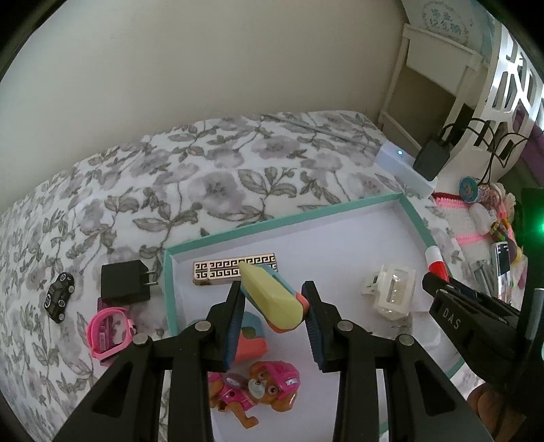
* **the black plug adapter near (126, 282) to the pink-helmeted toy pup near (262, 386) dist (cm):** 16
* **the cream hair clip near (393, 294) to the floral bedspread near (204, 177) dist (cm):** 26
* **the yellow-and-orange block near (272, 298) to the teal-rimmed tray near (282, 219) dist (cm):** 12
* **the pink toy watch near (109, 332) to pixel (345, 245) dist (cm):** 28
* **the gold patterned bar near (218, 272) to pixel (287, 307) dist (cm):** 11
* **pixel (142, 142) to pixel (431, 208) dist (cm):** 54
